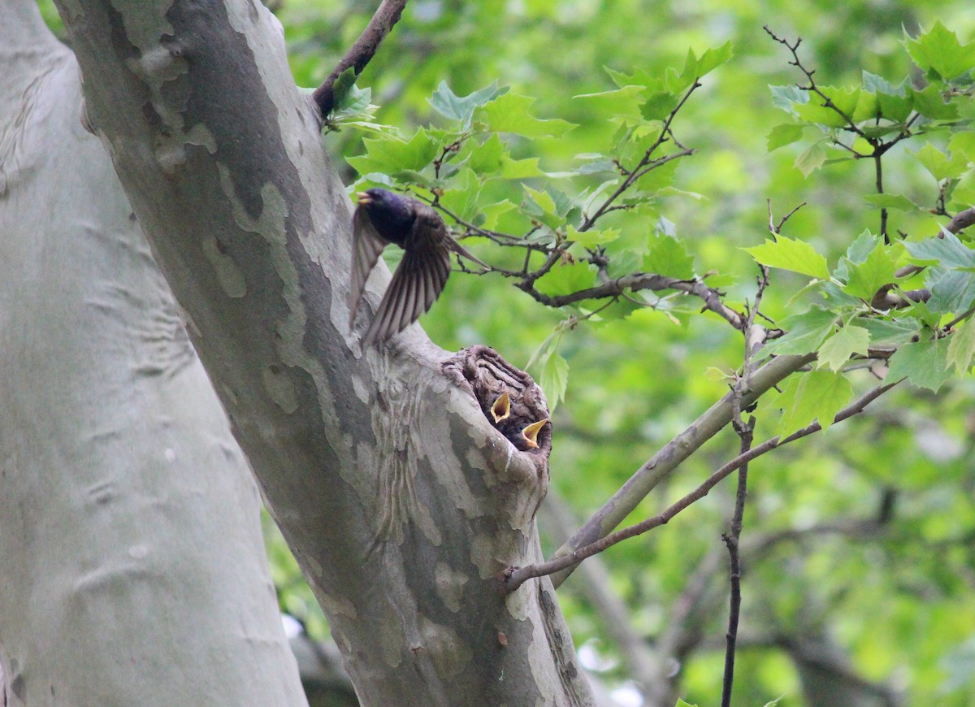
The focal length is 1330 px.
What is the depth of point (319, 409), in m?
1.011
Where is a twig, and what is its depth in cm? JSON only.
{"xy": [678, 506], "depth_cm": 99.7}
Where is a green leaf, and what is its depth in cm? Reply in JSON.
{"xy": [518, 118], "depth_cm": 121.5}
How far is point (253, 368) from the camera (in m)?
1.010
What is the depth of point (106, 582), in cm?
118.2
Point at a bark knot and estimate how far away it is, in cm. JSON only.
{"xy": [510, 408], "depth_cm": 106.5}
